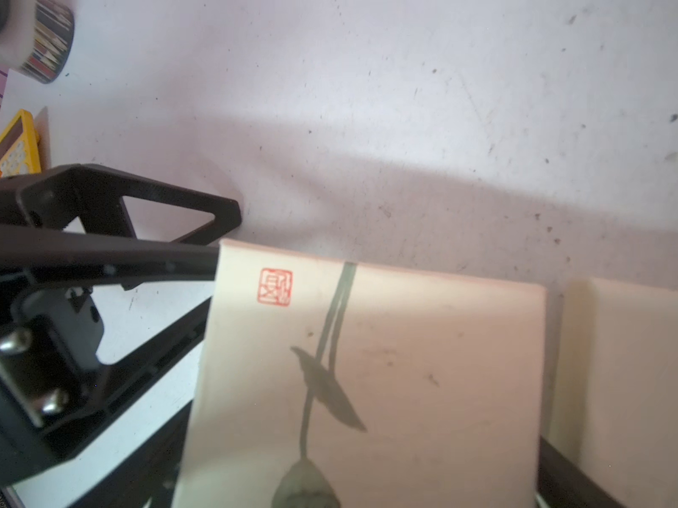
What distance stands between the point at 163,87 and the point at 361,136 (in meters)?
0.18

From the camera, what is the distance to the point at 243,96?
189 millimetres

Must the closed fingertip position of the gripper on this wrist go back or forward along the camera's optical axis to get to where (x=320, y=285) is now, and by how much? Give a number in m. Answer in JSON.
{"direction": "back", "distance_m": 0.018}

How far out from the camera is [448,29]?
135 mm

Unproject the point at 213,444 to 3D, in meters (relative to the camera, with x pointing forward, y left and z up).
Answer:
(0.072, 0.031, -0.044)

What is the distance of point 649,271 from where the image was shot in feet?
0.32

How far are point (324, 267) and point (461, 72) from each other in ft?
0.38

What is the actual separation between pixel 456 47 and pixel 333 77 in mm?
64

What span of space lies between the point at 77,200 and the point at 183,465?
0.15m

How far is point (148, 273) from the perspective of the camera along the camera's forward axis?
9.2cm

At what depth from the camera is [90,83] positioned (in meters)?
0.29

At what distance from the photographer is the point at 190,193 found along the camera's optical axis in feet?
0.53

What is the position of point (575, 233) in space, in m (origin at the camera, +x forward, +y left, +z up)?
(0.108, -0.091, 0.007)

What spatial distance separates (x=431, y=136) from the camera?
0.438ft

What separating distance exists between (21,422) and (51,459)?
15mm

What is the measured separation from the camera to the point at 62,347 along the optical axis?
0.283 feet

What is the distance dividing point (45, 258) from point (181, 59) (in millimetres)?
209

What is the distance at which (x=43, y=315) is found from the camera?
82mm

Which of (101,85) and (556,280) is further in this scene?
(101,85)

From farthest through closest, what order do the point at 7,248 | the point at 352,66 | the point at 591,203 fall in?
1. the point at 352,66
2. the point at 591,203
3. the point at 7,248

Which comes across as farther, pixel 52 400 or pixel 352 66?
pixel 352 66

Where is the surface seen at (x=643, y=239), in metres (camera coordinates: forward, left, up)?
(0.099, -0.109, 0.005)

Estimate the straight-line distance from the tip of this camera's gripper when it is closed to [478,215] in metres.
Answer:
0.09

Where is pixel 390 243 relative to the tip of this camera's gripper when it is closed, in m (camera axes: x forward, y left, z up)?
(0.042, -0.022, 0.055)

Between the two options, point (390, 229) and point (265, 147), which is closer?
point (390, 229)

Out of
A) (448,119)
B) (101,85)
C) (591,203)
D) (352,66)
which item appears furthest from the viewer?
(101,85)

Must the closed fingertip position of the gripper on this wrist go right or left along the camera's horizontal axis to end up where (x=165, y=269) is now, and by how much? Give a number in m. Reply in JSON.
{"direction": "left", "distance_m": 0.060}
